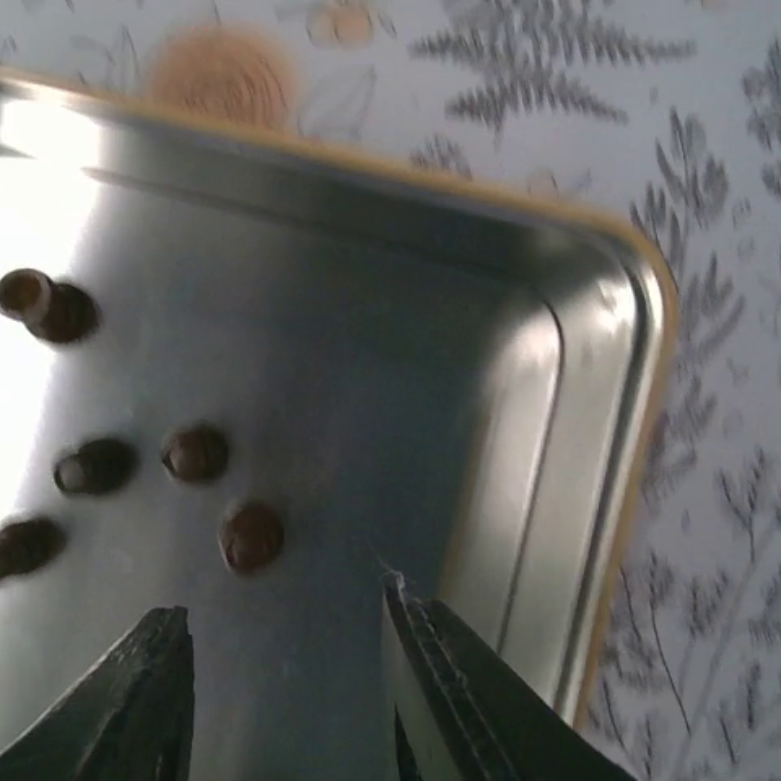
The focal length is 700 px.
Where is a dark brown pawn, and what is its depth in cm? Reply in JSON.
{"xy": [249, 532], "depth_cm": 16.9}
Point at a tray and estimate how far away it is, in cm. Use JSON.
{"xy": [404, 321], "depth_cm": 18.2}
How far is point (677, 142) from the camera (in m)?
0.189
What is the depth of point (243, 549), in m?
0.167
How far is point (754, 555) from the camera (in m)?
0.184
